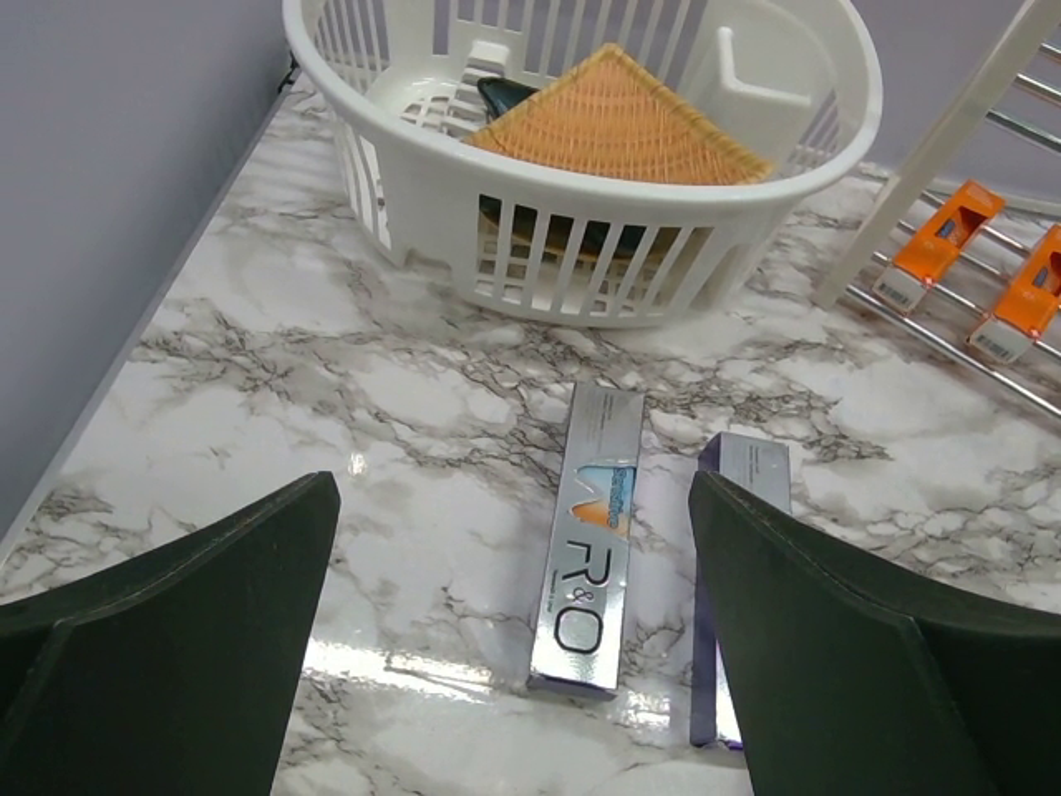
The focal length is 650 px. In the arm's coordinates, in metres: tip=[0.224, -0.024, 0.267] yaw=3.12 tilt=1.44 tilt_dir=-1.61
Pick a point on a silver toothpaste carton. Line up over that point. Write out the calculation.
Silver toothpaste carton: pixel (584, 592)
Going straight down, the gripper lands at: (461, 681)
Offset right in the image ≈ 0.063 m
Offset up in the image ≈ 0.040 m
Image right, in the arm's axes = (cos(yaw), sin(yaw)) = (cos(3.12), sin(3.12)) = (-1.000, 0.022)
Image up, in the arm's axes = (-sin(yaw), cos(yaw)) = (-0.022, -1.000)
Move = offset right × image right + offset up × image up = 0.063 × (-1.000, 0.022) + 0.040 × (-0.022, -1.000) = (-0.064, -0.039) m
Goal = tip + move = (0.224, -0.024) + (-0.064, -0.039) = (0.160, -0.063) m
Distance to move = √((-0.064)² + (-0.039)²) = 0.075 m
Lined up before moving (within 0.02 m)? 0.075 ≥ 0.02, so no
